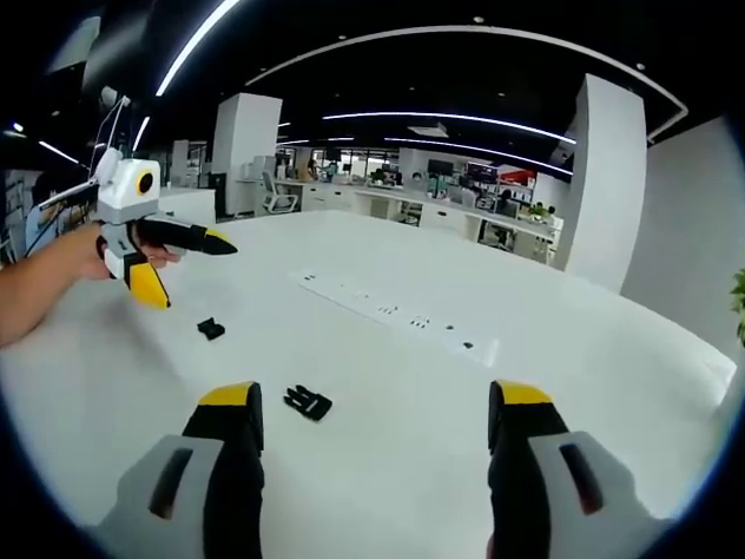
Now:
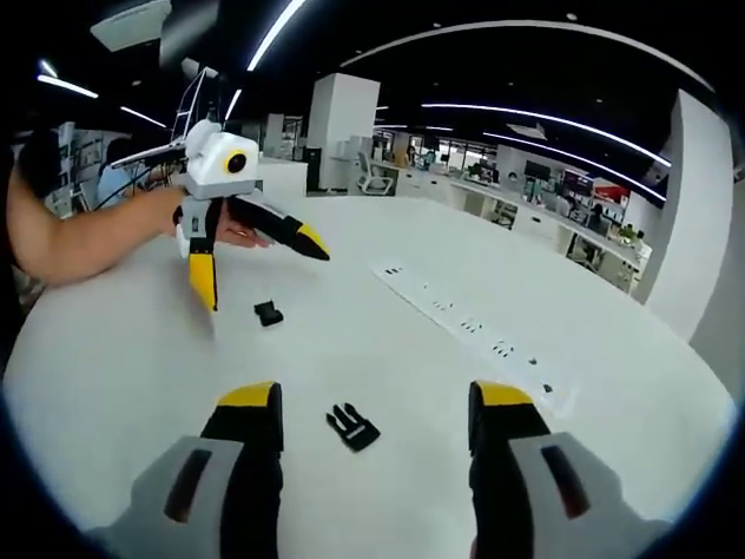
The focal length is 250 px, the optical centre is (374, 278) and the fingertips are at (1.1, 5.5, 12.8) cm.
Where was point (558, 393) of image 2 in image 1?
[480, 347]
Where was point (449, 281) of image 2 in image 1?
[364, 278]
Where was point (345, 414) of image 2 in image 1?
[298, 393]
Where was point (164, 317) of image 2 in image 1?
[113, 351]
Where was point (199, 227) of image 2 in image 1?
[126, 246]
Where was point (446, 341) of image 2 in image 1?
[371, 326]
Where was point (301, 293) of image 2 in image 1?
[235, 308]
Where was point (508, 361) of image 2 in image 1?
[426, 330]
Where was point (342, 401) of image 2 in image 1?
[294, 384]
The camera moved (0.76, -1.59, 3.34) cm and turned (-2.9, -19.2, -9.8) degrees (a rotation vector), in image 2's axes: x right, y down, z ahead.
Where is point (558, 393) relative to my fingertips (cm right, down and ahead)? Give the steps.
Same point in image 1: (480, 347)
Lens distortion: too large to triangulate
Depth by eye ≈ 15.8 cm
Right of the camera ≈ 16.2 cm
Down from the camera ≈ 10.1 cm
Offset = (right, down, depth) - fingertips = (16.2, 10.1, 15.8) - (1.1, 5.5, 12.8) = (15.1, 4.6, 3.0) cm
Is that point where the fingertips would close? no
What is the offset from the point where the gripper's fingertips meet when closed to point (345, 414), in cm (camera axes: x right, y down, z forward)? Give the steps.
Same point in image 1: (298, 393)
Lens distortion: too large to triangulate
Depth by eye ≈ 13.7 cm
Right of the camera ≈ -1.8 cm
Down from the camera ≈ 8.4 cm
Offset = (right, down, depth) - fingertips = (-1.8, 8.4, 13.7) - (1.1, 5.5, 12.8) = (-2.9, 2.9, 0.9) cm
Is that point where the fingertips would close? no
